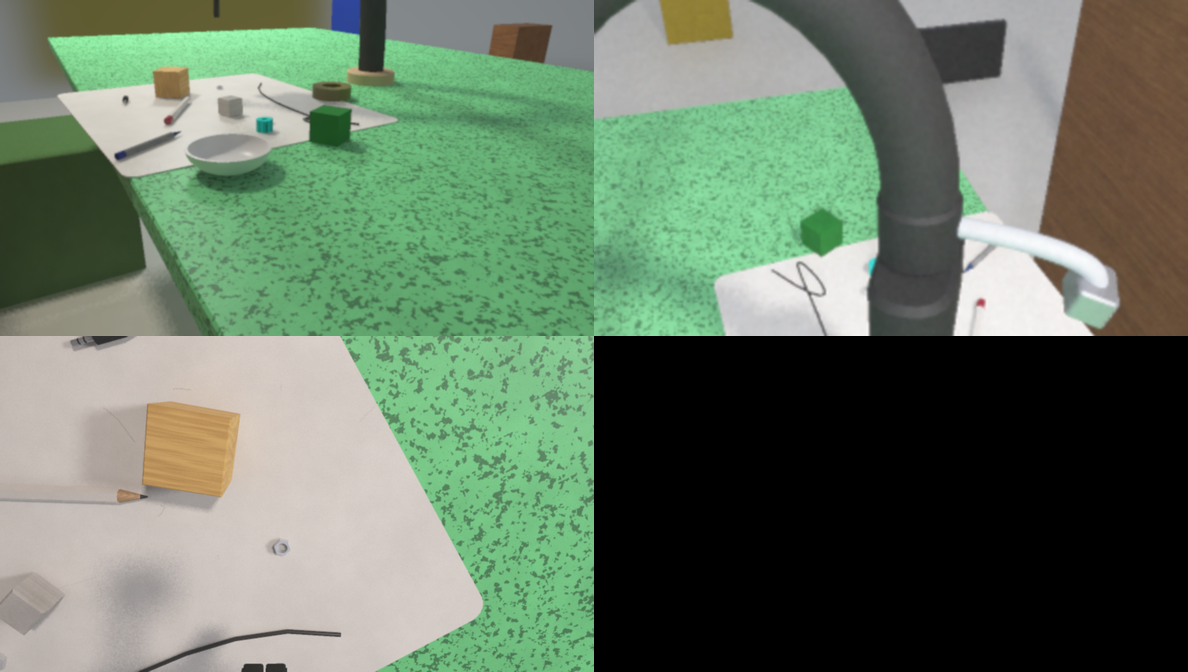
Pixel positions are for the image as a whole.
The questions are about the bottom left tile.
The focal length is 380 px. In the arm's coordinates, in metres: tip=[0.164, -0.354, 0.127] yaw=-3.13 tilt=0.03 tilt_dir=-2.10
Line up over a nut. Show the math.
Nut: pixel (285, 551)
Where the gripper would land: (273, 547)
Gap right in the image ≈ 0.007 m
Gap up in the image ≈ -0.001 m
Image right, in the arm's axes = (cos(yaw), sin(yaw)) = (cos(-3.13), sin(-3.13)) = (-1.000, -0.012)
Image up, in the arm's axes = (-sin(yaw), cos(yaw)) = (0.012, -1.000)
Move = gap right × image right + gap up × image up = 0.007 × (-1.000, -0.012) + (-0.001) × (0.012, -1.000) = (-0.007, 0.001) m
New position = tip + move = (0.164, -0.354) + (-0.007, 0.001) = (0.157, -0.353) m
Length of the move = √((-0.007)² + 0.001²) = 0.007 m
Lined up before the move (within 0.02 m)? 0.007 < 0.02, so yes
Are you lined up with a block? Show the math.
Block: pixel (189, 448)
Where the gripper would land: (273, 547)
Gap right in the image ≈ -0.041 m
Gap up in the image ≈ 0.073 m
Image right, in the arm's axes = (cos(yaw), sin(yaw)) = (cos(-3.13), sin(-3.13)) = (-1.000, -0.012)
Image up, in the arm's axes = (-sin(yaw), cos(yaw)) = (0.012, -1.000)
Move = gap right × image right + gap up × image up = -0.041 × (-1.000, -0.012) + 0.073 × (0.012, -1.000) = (0.042, -0.073) m
New position = tip + move = (0.164, -0.354) + (0.042, -0.073) = (0.206, -0.427) m
Length of the move = √(0.042² + (-0.073)²) = 0.084 m
Lined up (within 0.02 m)? 0.084 ≥ 0.02, so no
